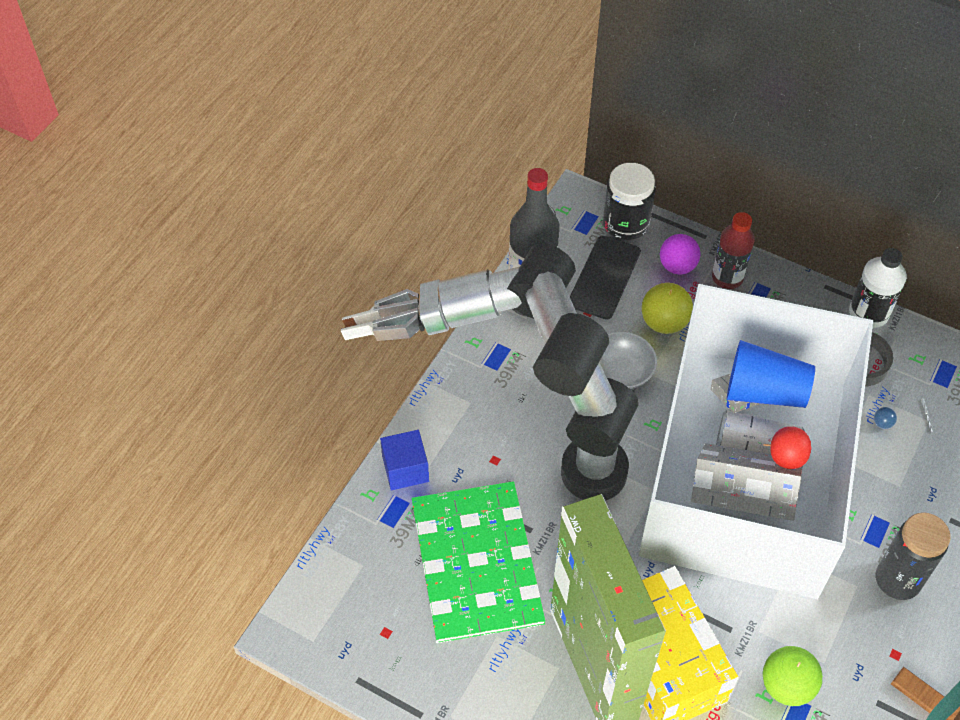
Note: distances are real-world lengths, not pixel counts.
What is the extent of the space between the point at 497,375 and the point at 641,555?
14.82 inches

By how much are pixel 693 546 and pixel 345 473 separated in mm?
1061

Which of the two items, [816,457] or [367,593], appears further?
[816,457]

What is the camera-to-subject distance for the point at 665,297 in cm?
210.4

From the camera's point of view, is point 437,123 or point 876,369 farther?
point 437,123

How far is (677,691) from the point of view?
5.651ft

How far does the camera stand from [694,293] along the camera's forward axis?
220.2cm

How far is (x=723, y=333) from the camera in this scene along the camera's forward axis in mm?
2077

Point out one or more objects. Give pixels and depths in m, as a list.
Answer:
- box [604,612]: 1.575 m

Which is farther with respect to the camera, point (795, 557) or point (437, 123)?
point (437, 123)

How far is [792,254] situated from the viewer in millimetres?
2395

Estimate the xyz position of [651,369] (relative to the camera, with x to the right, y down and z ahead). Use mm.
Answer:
(269, 15, 2093)

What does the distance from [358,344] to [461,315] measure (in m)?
1.010

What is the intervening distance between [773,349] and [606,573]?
645 mm

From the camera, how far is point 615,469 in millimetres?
1977

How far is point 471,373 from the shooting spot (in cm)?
211.3

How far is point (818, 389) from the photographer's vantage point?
2.094 m

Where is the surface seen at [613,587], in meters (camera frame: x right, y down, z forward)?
(0.157, 0.267, 1.567)
